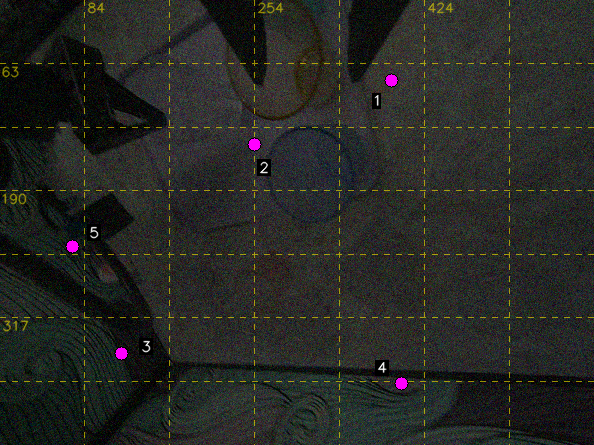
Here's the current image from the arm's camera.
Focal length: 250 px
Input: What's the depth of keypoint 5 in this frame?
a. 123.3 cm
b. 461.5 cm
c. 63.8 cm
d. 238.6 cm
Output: c
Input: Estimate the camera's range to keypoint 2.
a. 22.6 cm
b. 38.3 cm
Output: b
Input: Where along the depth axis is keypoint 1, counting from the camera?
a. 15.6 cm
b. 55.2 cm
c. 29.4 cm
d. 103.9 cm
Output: c
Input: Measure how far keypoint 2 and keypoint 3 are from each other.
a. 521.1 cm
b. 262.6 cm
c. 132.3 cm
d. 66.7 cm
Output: d
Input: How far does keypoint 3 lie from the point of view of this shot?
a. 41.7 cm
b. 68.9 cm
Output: b
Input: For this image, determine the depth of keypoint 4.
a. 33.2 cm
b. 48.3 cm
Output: b
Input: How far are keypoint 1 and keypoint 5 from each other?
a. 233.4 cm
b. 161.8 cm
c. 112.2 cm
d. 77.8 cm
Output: d
